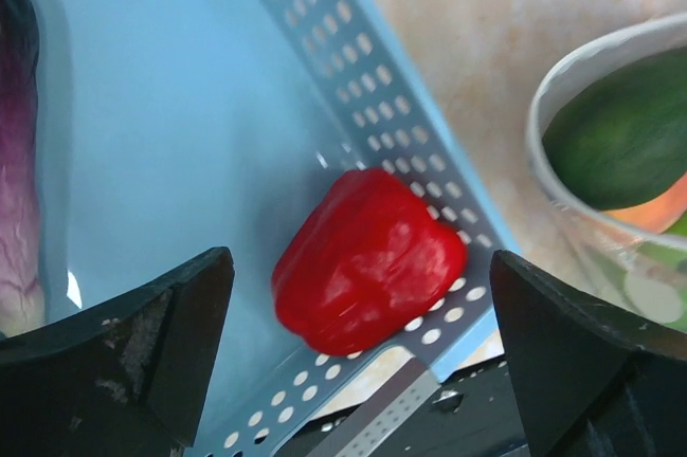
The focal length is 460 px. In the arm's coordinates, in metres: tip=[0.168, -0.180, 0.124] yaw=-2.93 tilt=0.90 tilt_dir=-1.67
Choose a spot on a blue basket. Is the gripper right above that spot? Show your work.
Blue basket: at (230, 84)
Going straight down, the gripper lands at: (304, 240)
Offset right in the picture ≈ -0.030 m
Offset up in the picture ≈ 0.077 m
Picture right, in the arm's axes = (cos(yaw), sin(yaw)) = (cos(-2.93), sin(-2.93)) = (-0.978, -0.210)
Picture up, in the arm's axes = (-sin(yaw), cos(yaw)) = (0.210, -0.978)
Move = offset right * picture right + offset up * picture up = -0.030 * (-0.978, -0.210) + 0.077 * (0.210, -0.978) = (0.046, -0.069) m
Goal = tip + move = (0.168, -0.180) + (0.046, -0.069) = (0.214, -0.249) m
Distance to move = sqrt(0.046^2 + (-0.069)^2) = 0.083 m
Lined up (within 0.02 m)? 0.083 >= 0.02, so no
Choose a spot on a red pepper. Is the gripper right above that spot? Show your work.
Red pepper: at (371, 263)
Going straight down, the gripper lands at: (304, 240)
Offset right in the picture ≈ 0.024 m
Offset up in the picture ≈ -0.009 m
Picture right, in the arm's axes = (cos(yaw), sin(yaw)) = (cos(-2.93), sin(-2.93)) = (-0.978, -0.210)
Picture up, in the arm's axes = (-sin(yaw), cos(yaw)) = (0.210, -0.978)
Move = offset right * picture right + offset up * picture up = 0.024 * (-0.978, -0.210) + (-0.009) * (0.210, -0.978) = (-0.025, 0.004) m
Goal = tip + move = (0.168, -0.180) + (-0.025, 0.004) = (0.143, -0.176) m
Distance to move = sqrt((-0.025)^2 + 0.004^2) = 0.025 m
Lined up (within 0.02 m)? 0.025 >= 0.02, so no
